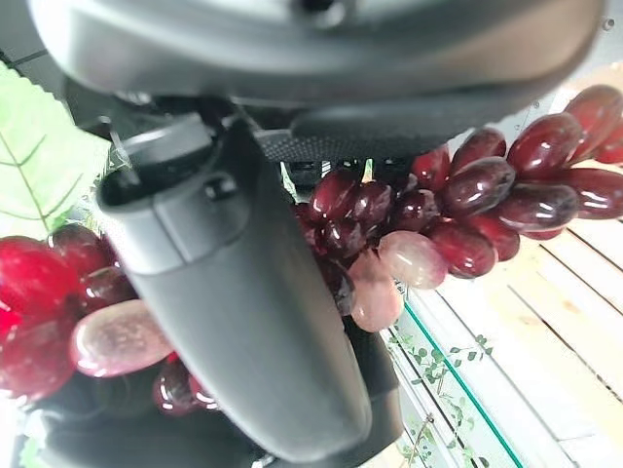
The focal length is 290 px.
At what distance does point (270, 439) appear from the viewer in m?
0.073

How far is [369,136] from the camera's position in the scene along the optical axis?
61 mm

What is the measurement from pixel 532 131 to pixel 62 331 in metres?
0.168

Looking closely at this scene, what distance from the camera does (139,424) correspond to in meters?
0.107

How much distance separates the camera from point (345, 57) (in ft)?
0.144

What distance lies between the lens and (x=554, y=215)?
0.309 feet

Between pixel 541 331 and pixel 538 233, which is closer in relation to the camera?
pixel 538 233

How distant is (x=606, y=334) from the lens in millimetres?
453

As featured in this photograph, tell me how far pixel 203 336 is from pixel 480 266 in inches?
3.54

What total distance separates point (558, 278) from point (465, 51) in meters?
0.641

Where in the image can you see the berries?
(458, 214)

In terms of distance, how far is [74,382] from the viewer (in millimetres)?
97

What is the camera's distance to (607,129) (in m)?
0.098

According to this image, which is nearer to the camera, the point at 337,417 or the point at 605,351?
the point at 337,417

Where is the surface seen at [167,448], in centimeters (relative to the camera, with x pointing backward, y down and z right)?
(-10.8, 7.7, -5.3)

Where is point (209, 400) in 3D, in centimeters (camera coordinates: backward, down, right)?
(-10.0, 5.4, -3.5)

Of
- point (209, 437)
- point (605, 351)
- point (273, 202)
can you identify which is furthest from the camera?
point (605, 351)

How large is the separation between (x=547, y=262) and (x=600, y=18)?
622 mm
